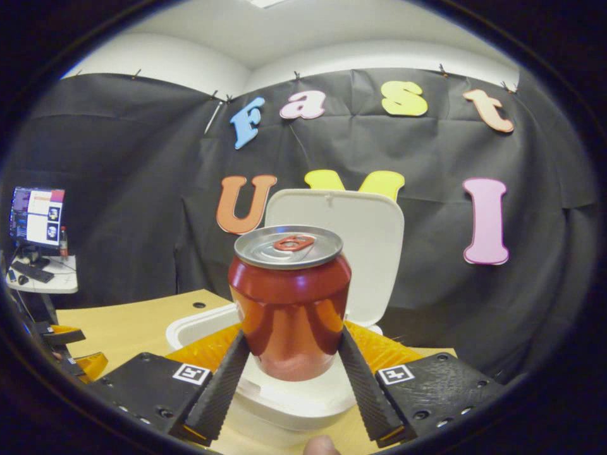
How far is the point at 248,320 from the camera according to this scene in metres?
0.09

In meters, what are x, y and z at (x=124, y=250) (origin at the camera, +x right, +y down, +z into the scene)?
(-0.911, 0.121, 0.717)

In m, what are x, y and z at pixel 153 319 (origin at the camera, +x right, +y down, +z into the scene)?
(-0.527, 0.364, 0.494)

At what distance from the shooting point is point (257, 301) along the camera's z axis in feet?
0.26

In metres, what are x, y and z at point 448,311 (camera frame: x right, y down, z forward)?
(0.473, 0.300, 0.470)

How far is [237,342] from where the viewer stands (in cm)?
9.9

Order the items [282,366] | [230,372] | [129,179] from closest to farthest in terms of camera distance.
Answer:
[230,372] < [282,366] < [129,179]

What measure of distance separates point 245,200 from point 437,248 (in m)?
0.79

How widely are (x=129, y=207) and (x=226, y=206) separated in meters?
0.55

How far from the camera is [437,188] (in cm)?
53.9

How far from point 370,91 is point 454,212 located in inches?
26.44

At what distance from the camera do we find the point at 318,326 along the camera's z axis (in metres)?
0.09

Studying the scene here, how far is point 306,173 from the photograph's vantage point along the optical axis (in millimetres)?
757

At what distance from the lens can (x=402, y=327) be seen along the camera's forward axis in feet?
1.76

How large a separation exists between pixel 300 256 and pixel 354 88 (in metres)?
1.00

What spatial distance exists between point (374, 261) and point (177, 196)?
1.14m

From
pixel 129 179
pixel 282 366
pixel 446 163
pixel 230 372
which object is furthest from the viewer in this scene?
pixel 129 179

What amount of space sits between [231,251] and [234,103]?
1.07 m

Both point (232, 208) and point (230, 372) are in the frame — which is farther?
point (232, 208)

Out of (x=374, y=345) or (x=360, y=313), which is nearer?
(x=374, y=345)

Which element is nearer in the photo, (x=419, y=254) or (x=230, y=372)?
(x=230, y=372)

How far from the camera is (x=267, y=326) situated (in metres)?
0.08

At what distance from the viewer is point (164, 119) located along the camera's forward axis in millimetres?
814
